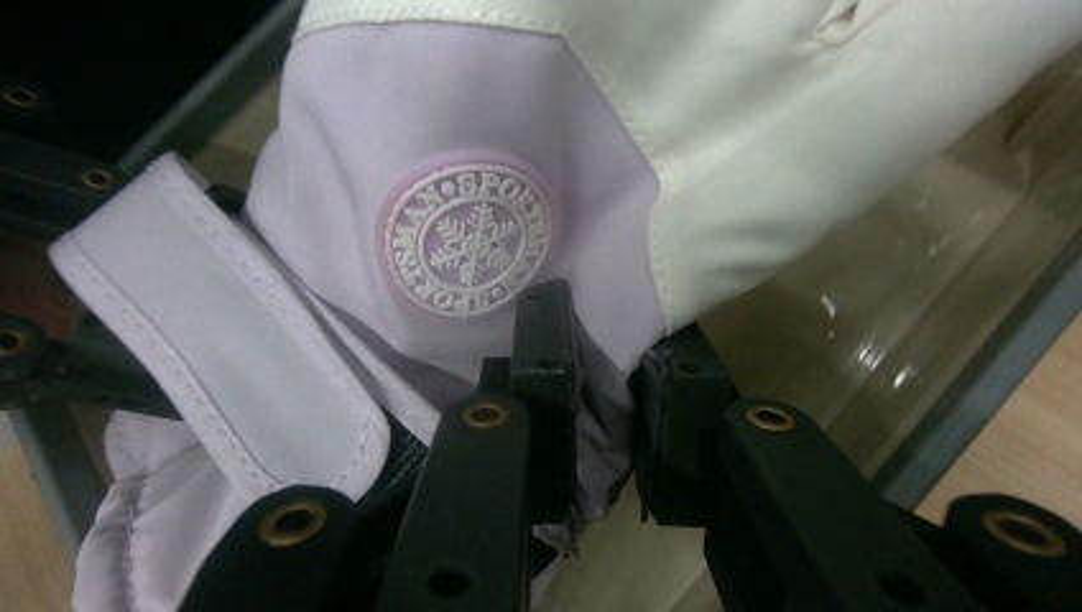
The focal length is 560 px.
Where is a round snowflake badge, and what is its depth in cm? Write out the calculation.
Pixel: (468, 230)
Opposite edges: (384, 239), (549, 239)
Span in pixels = 549 - 384 = 165 px
Physical span ≈ 2.7 cm
Depth = focal length × physical span / span in pixels = 560 × 2.7 / 165 = 9.2 cm
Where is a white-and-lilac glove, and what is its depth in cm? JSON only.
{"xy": [618, 146], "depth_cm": 8.8}
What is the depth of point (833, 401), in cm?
16.5
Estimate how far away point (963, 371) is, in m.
0.16
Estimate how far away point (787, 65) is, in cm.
8.1
